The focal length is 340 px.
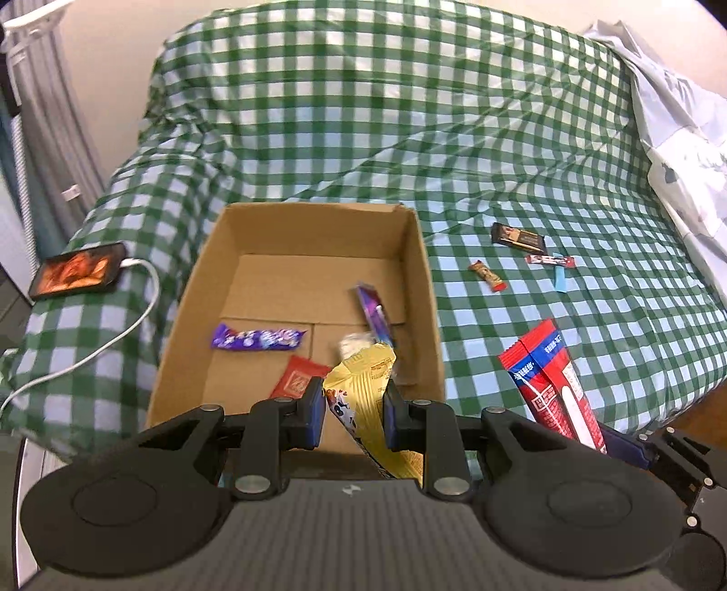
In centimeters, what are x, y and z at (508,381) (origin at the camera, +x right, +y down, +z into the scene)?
(21.4, 10.7, 42.6)

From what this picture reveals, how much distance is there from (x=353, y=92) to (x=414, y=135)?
6.16 inches

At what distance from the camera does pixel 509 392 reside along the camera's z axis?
1.362 feet

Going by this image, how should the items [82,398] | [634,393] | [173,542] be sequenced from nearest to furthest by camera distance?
[173,542], [82,398], [634,393]

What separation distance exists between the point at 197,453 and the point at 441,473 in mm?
55

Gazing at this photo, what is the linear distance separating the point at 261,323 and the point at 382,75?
549 mm

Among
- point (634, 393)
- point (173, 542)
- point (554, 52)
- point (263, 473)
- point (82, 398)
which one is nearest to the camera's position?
point (173, 542)

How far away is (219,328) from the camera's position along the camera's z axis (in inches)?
16.56

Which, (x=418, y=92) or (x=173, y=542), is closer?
(x=173, y=542)

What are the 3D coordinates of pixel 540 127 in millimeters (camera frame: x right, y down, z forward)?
(446, -424, 643)

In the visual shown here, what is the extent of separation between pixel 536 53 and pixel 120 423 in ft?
3.364

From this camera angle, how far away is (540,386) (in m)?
0.175

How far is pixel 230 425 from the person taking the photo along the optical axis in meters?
0.090

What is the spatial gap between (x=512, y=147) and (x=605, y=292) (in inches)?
15.18

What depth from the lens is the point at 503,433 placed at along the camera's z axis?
3.11 inches

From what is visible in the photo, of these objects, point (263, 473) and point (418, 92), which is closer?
point (263, 473)

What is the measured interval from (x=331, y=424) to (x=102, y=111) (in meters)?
1.050

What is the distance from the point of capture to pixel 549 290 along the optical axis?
21.06 inches

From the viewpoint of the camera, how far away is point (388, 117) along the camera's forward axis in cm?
63.7

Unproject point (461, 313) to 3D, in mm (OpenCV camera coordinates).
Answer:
(166, 15, 507)

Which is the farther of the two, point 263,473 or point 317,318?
point 317,318

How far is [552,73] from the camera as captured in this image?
22.45 inches

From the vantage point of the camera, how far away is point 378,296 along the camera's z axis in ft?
1.552
